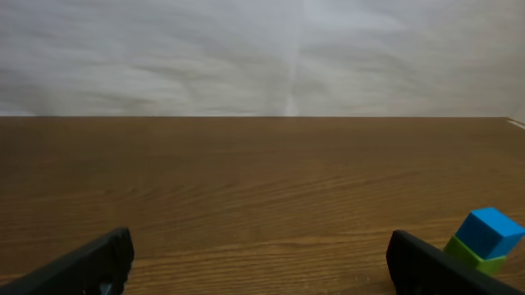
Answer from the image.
Looking through the gripper camera, what's the vertical distance between the gripper's aim line and the green cube near 456,249 in cm? Answer in JSON. Count up as positive.

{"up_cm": -10.7}

fingertips—the top blue cube near 489,233 distance in cm? Answer in JSON.

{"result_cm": 21.5}

How far ahead of the fingertips, along the approach axis, is the green cube near 456,249 in cm? Answer in JSON.

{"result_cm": 10.6}

how much left or right till im lined up with the green cube near 456,249
Answer in cm. Answer in JSON. Use signs: + is right.

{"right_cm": 16.7}

